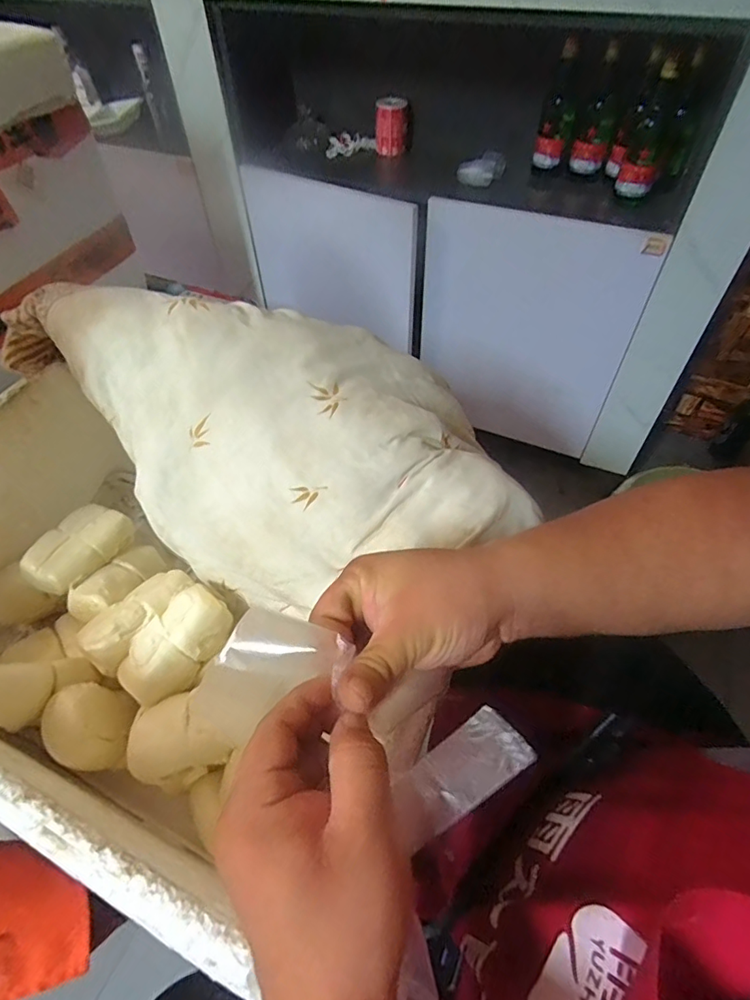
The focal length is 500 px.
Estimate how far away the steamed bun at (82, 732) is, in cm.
44.1
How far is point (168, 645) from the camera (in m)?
0.436
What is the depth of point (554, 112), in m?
0.828
